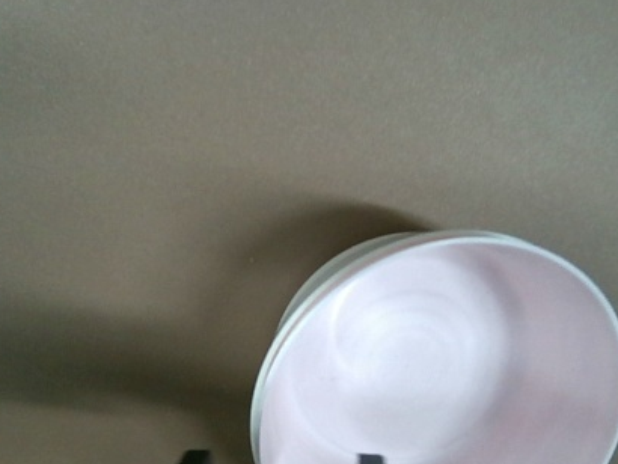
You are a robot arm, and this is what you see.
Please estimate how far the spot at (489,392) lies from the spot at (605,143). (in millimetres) approx. 99 millimetres
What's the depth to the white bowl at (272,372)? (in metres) approx. 0.156 metres
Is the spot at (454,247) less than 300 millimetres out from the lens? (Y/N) Y
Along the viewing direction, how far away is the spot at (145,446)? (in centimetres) approx. 20.8 centimetres
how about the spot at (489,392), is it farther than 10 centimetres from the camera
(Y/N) Y
